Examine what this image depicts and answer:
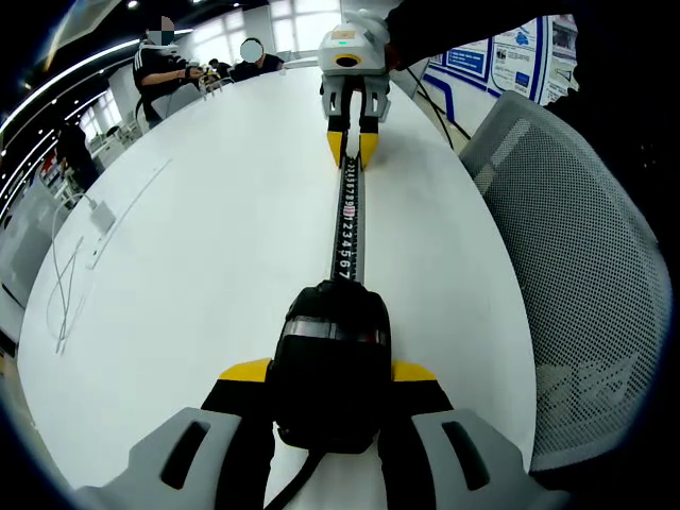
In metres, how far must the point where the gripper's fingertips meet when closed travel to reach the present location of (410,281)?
0.10

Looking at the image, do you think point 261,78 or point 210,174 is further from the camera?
point 261,78

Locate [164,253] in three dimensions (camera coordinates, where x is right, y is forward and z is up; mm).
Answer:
(-202, 212, 7)

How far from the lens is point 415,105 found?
18.67 inches

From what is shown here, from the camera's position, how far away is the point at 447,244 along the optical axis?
0.661ft

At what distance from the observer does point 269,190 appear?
25.9 centimetres

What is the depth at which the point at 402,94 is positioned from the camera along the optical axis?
557 millimetres

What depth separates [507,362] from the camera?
5.18 inches

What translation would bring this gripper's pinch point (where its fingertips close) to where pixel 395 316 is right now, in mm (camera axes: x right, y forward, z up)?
(43, 49, 15)

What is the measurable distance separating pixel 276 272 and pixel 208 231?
10.9cm

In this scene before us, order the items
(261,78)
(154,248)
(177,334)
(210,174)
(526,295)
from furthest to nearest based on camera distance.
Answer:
(261,78) → (210,174) → (154,248) → (526,295) → (177,334)

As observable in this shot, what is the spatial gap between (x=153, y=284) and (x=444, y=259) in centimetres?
30.1

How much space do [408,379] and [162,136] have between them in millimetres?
950

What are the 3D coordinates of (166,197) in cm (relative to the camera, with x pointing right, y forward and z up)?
(-27.5, 28.3, 10.2)

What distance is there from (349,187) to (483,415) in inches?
10.30

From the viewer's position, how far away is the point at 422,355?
145 millimetres

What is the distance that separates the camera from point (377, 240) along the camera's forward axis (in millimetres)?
207

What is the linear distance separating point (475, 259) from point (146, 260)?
0.37 m

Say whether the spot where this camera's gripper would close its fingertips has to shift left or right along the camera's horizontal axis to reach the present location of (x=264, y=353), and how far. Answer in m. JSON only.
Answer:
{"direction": "left", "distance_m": 0.055}

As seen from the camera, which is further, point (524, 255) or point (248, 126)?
point (248, 126)

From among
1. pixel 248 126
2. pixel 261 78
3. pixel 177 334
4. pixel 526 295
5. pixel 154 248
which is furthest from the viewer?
pixel 261 78

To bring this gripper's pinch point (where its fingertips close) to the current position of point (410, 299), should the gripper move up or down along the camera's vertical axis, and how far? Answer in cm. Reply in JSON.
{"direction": "up", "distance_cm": 2.7}

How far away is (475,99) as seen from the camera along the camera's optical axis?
1.54 metres

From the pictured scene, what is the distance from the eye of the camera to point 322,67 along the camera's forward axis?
199 mm

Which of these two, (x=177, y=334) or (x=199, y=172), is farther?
(x=199, y=172)

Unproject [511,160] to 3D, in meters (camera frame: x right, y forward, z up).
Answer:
(0.247, 0.220, 0.137)

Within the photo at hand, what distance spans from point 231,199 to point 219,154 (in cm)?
16.7
